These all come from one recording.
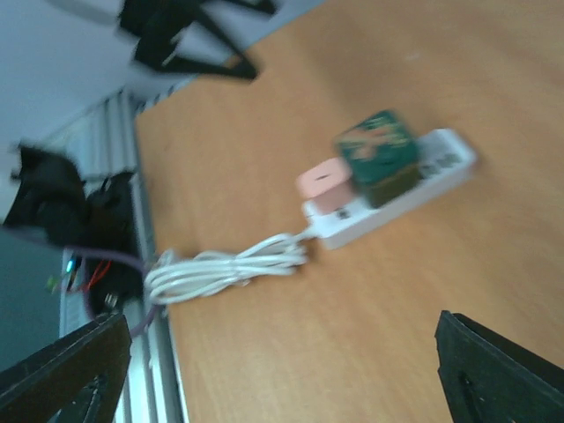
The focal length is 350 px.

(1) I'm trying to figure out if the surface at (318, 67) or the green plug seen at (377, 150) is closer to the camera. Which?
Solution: The green plug seen at (377, 150)
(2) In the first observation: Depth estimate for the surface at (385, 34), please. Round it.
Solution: Approx. 18 inches
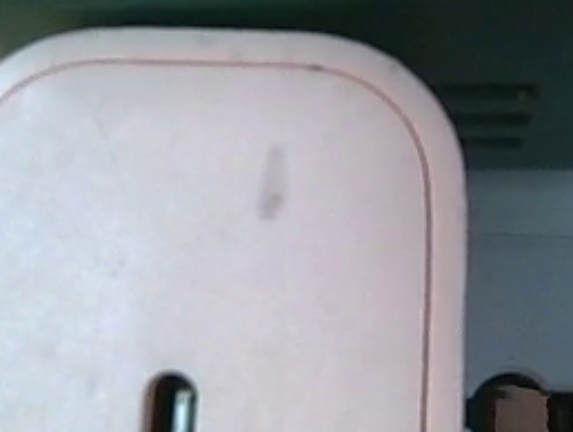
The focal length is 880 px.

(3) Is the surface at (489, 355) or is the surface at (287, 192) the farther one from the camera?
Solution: The surface at (489, 355)
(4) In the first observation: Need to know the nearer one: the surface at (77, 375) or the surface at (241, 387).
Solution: The surface at (77, 375)
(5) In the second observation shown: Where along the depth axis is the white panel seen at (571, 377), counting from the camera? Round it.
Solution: Approx. 3 inches
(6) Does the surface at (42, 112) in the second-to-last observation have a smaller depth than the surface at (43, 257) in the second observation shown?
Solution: No
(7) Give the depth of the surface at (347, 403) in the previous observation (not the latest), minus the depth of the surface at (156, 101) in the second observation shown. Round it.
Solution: 9 inches
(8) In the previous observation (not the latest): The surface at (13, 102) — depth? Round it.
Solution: Approx. 23 inches
